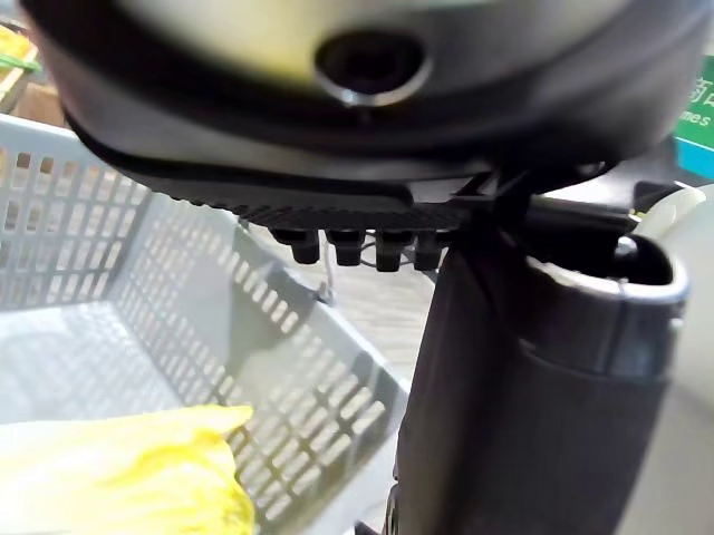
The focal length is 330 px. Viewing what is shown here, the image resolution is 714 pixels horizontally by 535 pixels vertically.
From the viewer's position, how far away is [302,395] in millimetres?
271

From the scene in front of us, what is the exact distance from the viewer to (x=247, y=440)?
0.29 metres

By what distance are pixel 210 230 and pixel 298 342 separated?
142 mm

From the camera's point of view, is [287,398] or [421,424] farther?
[287,398]

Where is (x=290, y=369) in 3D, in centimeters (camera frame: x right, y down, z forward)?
(-6.8, 7.1, 27.8)

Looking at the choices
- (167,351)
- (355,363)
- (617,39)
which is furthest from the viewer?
(167,351)

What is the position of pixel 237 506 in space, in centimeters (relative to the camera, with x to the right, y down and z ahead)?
(-10.4, 17.1, 25.8)

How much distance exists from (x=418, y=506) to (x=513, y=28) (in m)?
0.09

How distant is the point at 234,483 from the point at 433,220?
285 mm

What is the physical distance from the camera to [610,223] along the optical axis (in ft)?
0.19

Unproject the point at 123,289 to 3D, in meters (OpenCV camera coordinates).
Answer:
(-0.275, 0.006, 0.372)

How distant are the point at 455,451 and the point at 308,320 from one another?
0.21 m

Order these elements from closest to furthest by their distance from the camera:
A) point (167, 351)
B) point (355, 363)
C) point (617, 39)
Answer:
point (617, 39)
point (355, 363)
point (167, 351)

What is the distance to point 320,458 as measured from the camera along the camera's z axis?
261 mm

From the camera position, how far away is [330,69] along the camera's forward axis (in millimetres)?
44

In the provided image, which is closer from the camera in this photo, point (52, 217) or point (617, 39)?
point (617, 39)

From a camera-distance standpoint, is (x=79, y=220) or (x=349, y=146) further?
(x=79, y=220)

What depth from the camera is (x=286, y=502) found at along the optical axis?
0.888 feet

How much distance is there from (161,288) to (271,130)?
0.36 meters

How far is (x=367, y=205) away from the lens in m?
0.07

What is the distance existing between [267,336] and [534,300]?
267 mm

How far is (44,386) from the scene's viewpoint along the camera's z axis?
0.29 metres

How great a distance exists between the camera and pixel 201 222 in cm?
32.0
